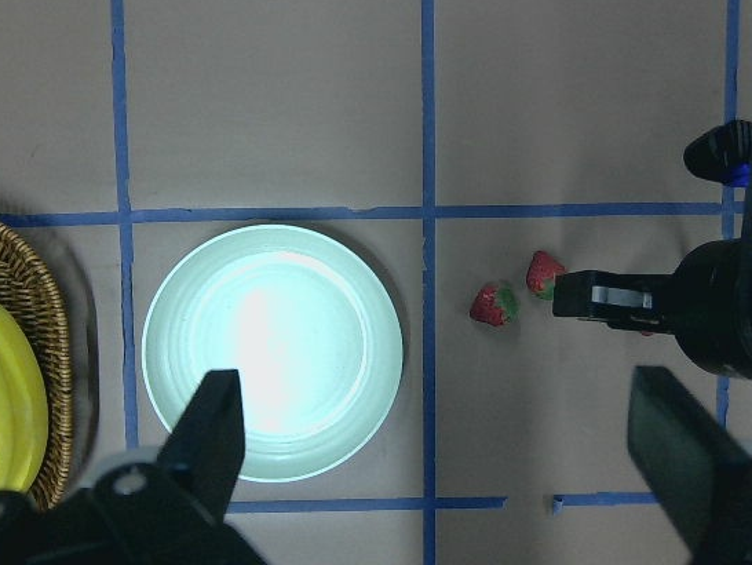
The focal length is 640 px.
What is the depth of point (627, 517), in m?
0.529
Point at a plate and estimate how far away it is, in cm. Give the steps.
Pixel: (277, 303)
Endpoints: (167, 278), (382, 420)
Size in pixels = sqrt((382 - 167)^2 + (420 - 278)^2) = 258 px
Physical size: about 19.8 cm
Depth = focal length * physical size / size in pixels = 640 * 19.8 / 258 = 49.1 cm
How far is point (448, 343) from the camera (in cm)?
51.6
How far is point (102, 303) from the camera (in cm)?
50.8
